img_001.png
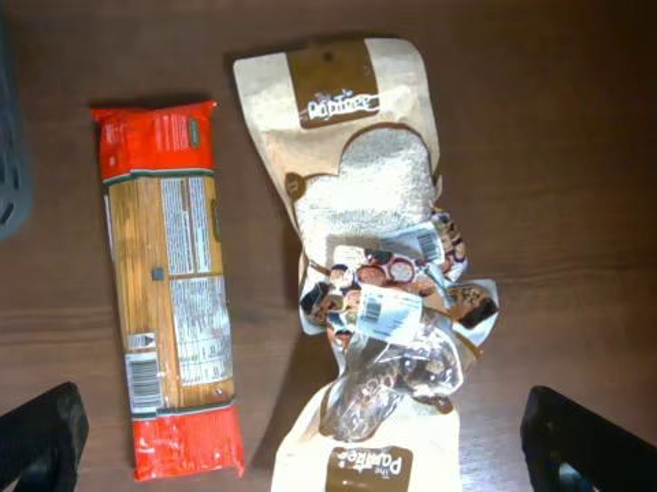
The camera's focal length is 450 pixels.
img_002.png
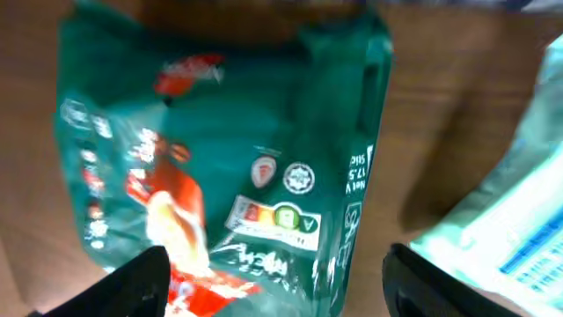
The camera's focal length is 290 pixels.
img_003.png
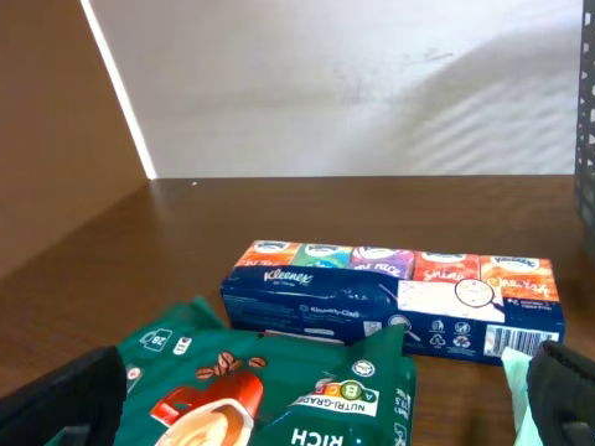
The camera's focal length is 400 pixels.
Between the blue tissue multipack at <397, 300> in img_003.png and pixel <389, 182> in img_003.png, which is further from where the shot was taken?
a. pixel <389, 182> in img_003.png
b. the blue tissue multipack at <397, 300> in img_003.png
a. pixel <389, 182> in img_003.png

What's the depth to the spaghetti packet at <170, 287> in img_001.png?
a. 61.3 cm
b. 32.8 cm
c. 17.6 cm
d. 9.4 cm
b. 32.8 cm

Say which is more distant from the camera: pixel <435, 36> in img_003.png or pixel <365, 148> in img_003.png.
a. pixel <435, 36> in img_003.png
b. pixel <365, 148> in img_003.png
b. pixel <365, 148> in img_003.png

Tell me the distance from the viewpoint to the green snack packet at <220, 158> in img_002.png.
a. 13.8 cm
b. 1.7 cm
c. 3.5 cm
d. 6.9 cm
a. 13.8 cm

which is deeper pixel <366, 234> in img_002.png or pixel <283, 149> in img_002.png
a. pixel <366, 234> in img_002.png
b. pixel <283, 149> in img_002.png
a. pixel <366, 234> in img_002.png

